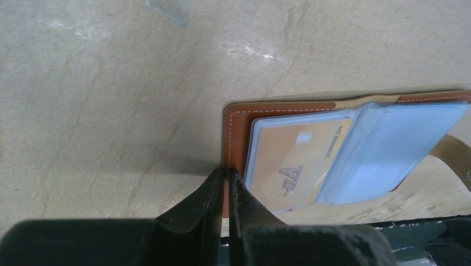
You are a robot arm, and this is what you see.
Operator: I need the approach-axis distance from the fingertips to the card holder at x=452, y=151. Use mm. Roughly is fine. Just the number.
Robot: 25
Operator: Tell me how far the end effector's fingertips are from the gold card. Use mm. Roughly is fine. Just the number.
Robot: 46
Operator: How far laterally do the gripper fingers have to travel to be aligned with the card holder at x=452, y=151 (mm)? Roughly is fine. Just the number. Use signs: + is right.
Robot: 164
